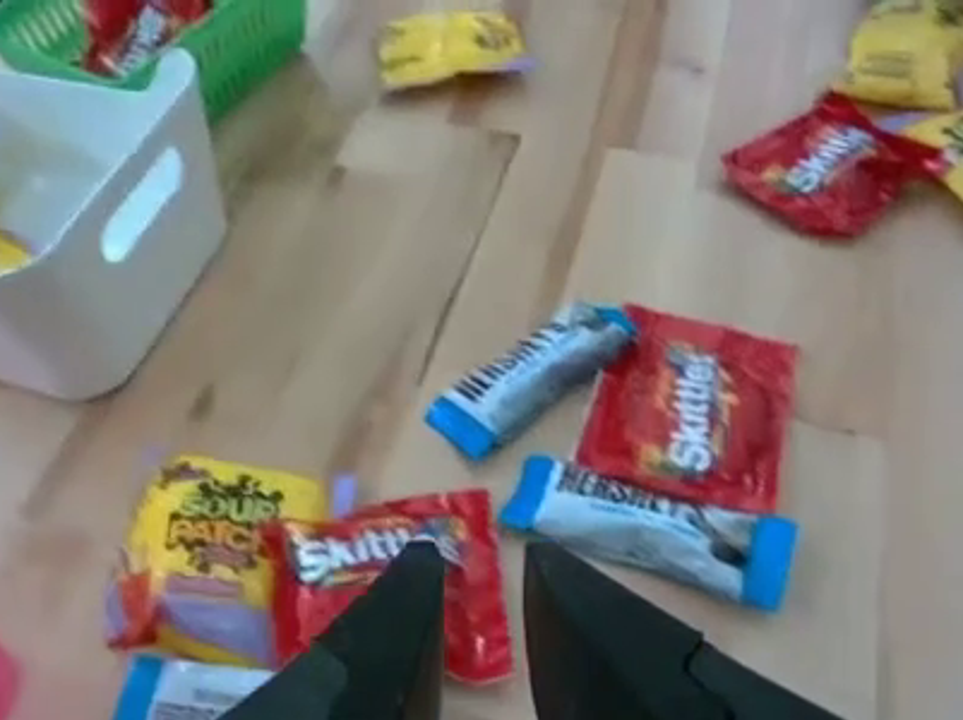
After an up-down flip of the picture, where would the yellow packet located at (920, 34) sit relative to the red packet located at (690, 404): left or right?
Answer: right
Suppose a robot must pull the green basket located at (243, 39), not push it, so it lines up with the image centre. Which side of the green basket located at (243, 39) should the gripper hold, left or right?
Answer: right
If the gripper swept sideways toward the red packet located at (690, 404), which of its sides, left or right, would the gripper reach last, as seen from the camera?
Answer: right
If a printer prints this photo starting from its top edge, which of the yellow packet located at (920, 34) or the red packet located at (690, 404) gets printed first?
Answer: the yellow packet
